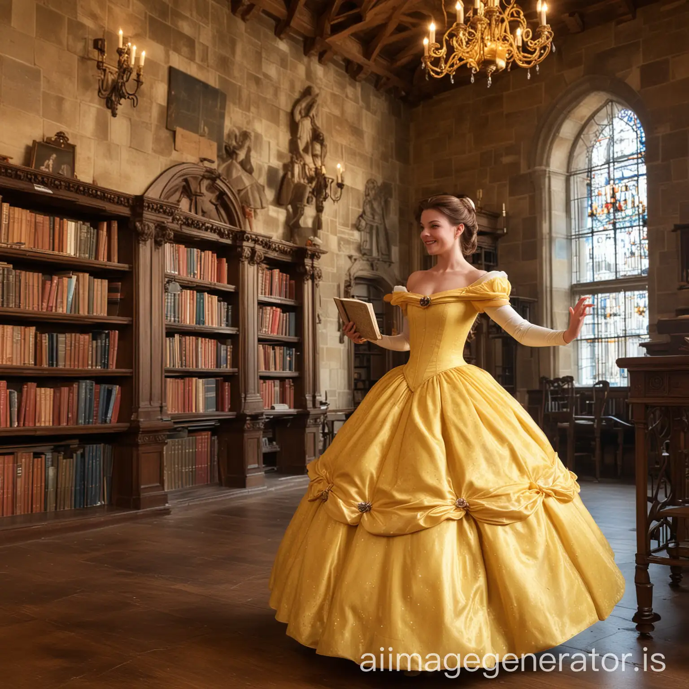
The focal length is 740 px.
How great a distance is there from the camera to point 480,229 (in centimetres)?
992

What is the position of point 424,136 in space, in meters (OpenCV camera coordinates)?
(1.17, -3.03, 10.84)

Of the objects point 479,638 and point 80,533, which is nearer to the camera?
point 479,638

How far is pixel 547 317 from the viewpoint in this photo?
9820 mm

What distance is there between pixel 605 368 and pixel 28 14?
775 cm

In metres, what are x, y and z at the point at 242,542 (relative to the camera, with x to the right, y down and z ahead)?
(-0.63, 1.22, 4.58)

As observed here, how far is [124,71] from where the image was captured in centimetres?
627

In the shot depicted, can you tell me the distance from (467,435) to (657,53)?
8.22m

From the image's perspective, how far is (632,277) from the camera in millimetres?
9609

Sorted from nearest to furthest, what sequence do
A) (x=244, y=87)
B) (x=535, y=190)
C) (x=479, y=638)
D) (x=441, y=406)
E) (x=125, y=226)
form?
1. (x=479, y=638)
2. (x=441, y=406)
3. (x=125, y=226)
4. (x=244, y=87)
5. (x=535, y=190)

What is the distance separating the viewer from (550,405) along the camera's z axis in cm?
882

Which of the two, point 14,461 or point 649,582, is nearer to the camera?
point 649,582

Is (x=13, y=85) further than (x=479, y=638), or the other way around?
(x=13, y=85)

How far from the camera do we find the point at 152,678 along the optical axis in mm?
2295

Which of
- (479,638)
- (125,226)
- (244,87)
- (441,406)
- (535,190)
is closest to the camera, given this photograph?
(479,638)

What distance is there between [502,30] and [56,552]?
5.16 meters

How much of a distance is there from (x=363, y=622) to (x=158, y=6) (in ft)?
21.7

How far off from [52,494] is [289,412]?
9.32ft

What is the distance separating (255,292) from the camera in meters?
7.28

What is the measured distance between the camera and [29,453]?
204 inches

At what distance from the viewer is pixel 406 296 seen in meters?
2.71

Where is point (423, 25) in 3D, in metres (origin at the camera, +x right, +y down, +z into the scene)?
(0.98, -3.96, 9.22)

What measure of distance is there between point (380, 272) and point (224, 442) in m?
3.84
